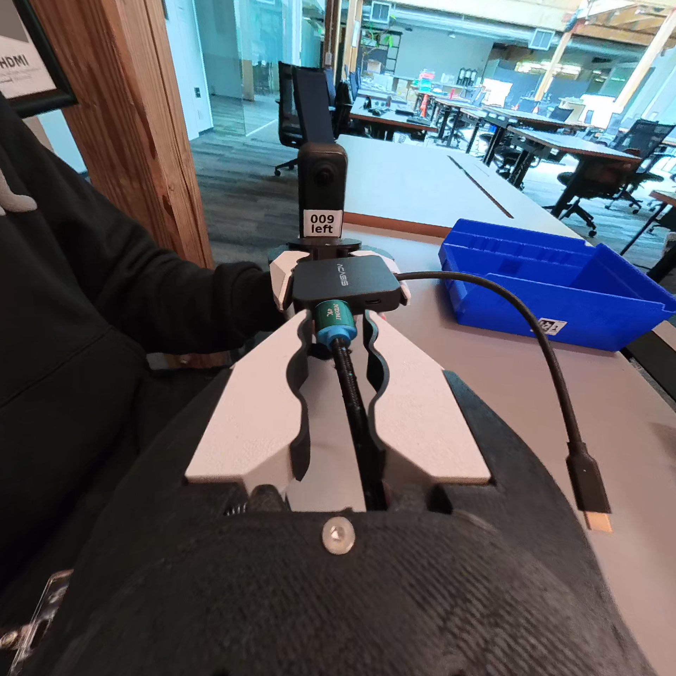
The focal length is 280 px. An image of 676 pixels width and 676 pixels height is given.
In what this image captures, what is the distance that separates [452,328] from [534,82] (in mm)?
6956

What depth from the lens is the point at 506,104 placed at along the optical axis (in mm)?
4993

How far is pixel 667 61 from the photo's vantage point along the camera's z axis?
4.371 metres

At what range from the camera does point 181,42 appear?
3543 millimetres

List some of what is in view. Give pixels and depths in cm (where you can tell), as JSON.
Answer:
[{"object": "grey table", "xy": [475, 384]}, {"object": "switch", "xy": [343, 277], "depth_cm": 17.1}, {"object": "blue bin", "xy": [548, 292], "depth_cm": 39.8}, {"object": "green HDMI plug", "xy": [331, 318], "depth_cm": 14.2}, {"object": "free hanging plug", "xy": [588, 483], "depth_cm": 12.4}, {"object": "braided cable", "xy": [352, 398]}]

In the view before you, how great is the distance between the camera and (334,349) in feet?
0.431

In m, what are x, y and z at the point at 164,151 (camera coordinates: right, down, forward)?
(-0.392, -0.421, 0.641)

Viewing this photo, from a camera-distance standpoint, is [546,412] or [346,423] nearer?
[346,423]

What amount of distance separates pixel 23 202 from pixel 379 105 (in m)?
3.780

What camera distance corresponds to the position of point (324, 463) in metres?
0.280

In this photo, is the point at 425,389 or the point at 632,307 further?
the point at 632,307

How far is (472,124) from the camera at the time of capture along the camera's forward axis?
4777 mm

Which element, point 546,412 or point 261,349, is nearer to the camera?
point 261,349

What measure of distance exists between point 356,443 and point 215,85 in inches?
238.95

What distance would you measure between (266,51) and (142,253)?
635.0 cm

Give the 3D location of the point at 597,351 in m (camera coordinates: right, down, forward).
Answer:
(0.427, 0.022, 0.466)

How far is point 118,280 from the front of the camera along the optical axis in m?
0.343

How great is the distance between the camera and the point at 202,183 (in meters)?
2.880
